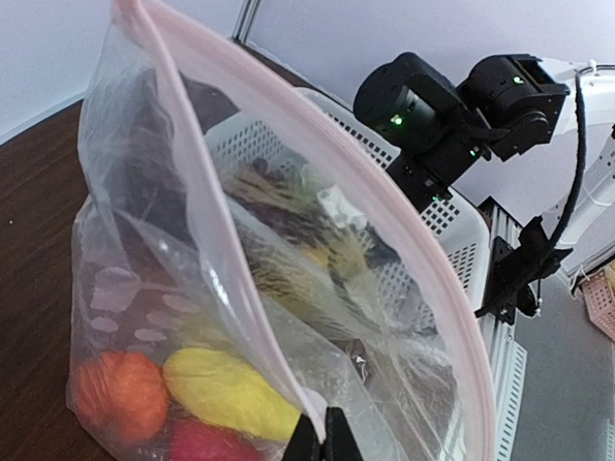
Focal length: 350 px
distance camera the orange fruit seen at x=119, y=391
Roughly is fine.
Depth: 230 mm.
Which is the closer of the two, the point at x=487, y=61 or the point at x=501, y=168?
The point at x=487, y=61 is nearer the lens.
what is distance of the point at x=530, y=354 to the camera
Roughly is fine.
Close to 489 mm.
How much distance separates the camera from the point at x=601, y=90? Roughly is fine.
Depth: 218 mm.
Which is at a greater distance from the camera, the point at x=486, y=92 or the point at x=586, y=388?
The point at x=586, y=388 is further away.
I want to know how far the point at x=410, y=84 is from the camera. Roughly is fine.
It's roughly 232 mm from the lens.
